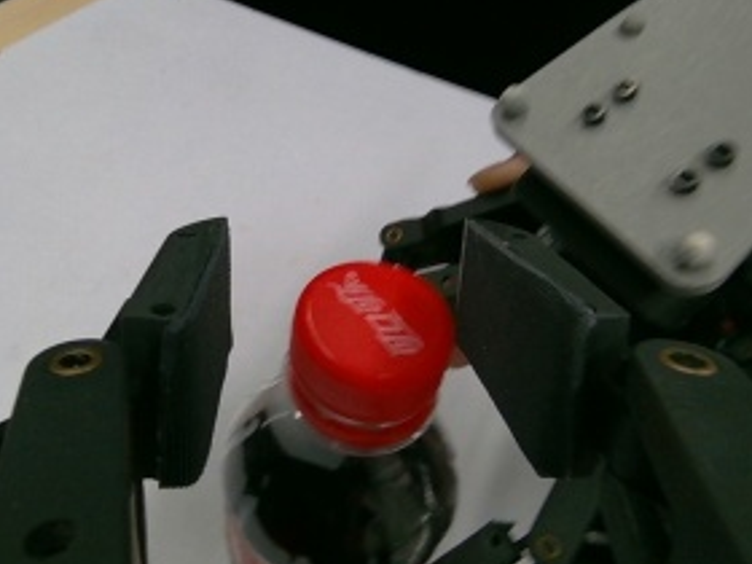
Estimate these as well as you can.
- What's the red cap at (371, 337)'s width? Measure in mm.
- 29 millimeters
